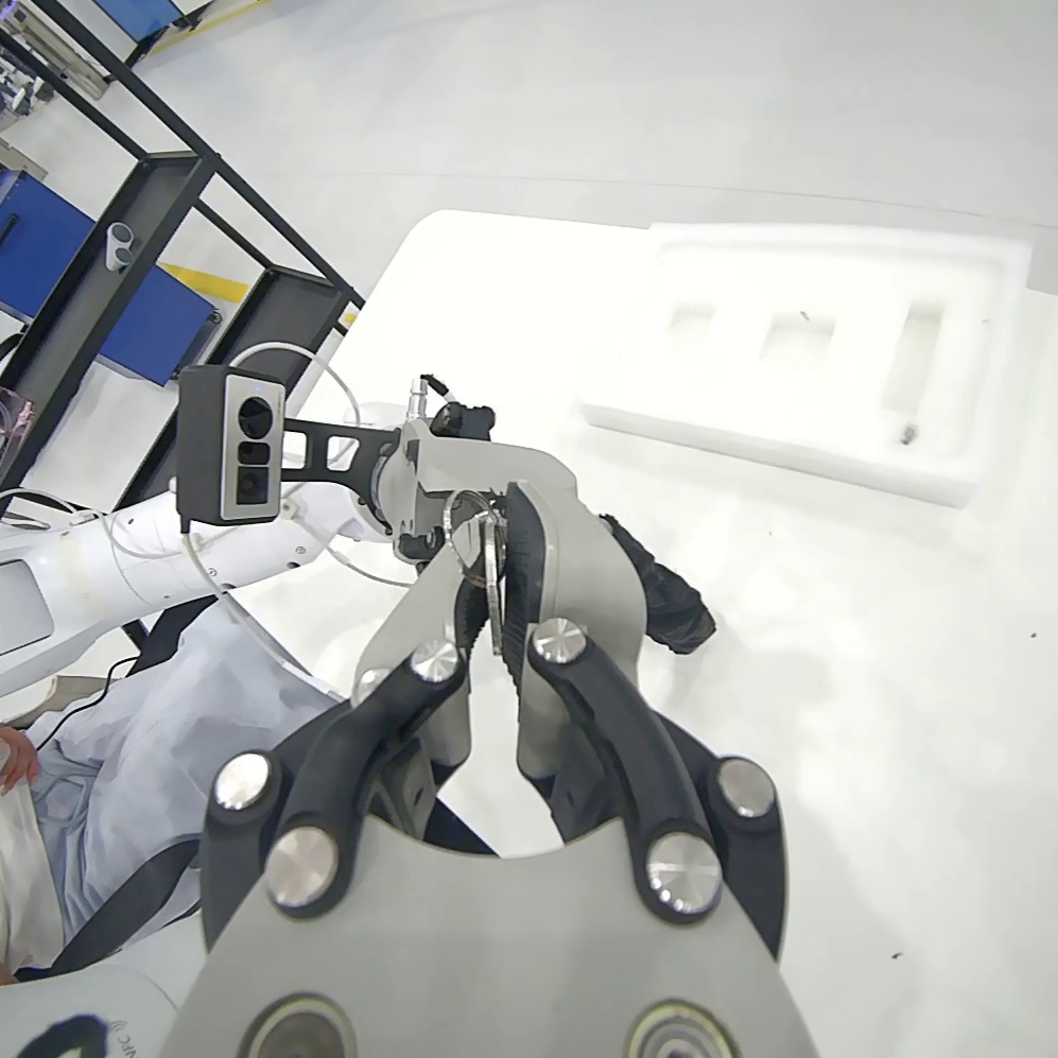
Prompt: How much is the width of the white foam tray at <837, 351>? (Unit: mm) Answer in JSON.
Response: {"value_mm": 293}

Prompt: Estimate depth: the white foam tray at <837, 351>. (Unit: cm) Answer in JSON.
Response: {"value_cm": 38.9}

